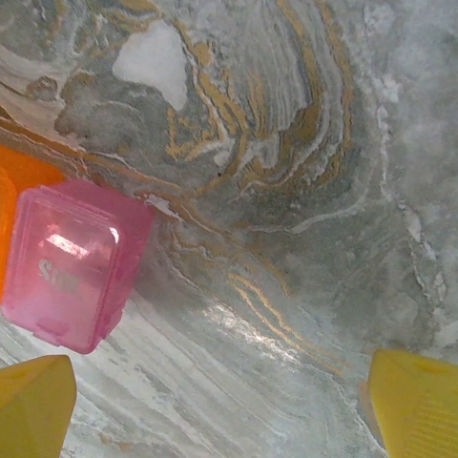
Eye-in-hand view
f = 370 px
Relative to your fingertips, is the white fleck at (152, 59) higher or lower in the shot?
higher
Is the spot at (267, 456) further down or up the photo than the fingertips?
down
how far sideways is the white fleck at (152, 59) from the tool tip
18 mm to the left
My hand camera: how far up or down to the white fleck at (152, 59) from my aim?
71 mm up
